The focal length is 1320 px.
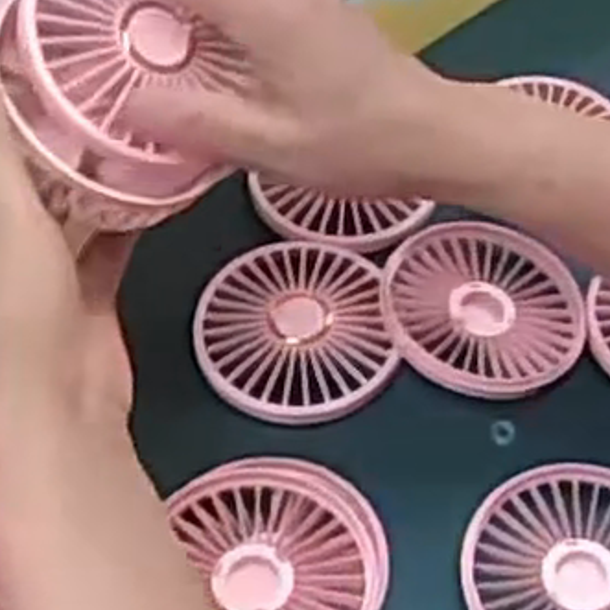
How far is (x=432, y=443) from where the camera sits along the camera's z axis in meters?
0.529

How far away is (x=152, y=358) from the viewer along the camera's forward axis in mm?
559

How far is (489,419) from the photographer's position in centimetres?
53.7

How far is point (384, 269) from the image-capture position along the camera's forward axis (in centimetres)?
56.9

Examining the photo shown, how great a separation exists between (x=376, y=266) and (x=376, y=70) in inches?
5.67

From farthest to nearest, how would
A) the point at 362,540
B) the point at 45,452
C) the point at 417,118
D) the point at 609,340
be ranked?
the point at 609,340, the point at 362,540, the point at 417,118, the point at 45,452

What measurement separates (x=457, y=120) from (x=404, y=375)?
12.8cm

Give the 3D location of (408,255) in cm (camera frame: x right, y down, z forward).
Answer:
(4.5, -2.2, 57.5)

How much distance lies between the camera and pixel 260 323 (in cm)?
55.2

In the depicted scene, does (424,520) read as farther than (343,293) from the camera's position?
No

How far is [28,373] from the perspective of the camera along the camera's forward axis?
1.333 ft

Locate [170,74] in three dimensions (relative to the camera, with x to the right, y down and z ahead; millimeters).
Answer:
(-45, -78, 448)

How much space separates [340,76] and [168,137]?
61mm

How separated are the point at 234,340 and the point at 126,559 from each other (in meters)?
0.156

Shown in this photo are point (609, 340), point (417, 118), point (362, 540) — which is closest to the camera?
point (417, 118)

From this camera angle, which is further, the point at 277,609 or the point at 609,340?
the point at 609,340

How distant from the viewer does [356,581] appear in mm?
487

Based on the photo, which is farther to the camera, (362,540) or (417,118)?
(362,540)

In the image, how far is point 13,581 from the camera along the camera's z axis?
0.397 metres

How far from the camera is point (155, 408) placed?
1.799ft

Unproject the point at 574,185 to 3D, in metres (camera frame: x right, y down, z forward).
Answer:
(0.095, -0.042, 0.461)

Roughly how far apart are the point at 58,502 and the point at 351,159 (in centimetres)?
14.7

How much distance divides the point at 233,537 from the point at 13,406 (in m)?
0.140
